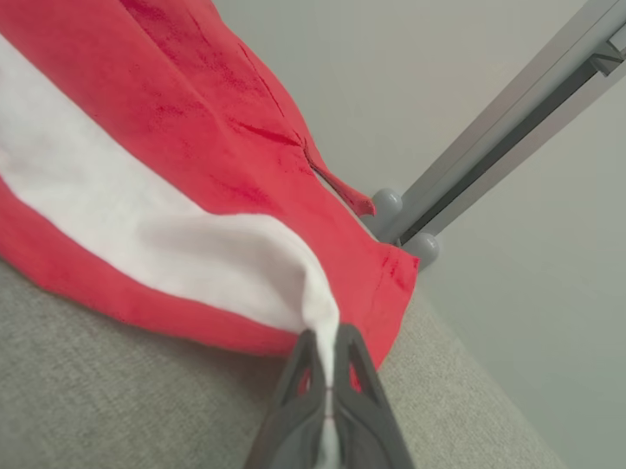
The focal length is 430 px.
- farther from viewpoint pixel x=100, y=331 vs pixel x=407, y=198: Pixel x=407, y=198.
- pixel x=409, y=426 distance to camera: 15.3 centimetres.
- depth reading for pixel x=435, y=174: 52.4 centimetres.
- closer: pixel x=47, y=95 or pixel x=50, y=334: Pixel x=50, y=334.
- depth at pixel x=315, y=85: 58.8 centimetres.
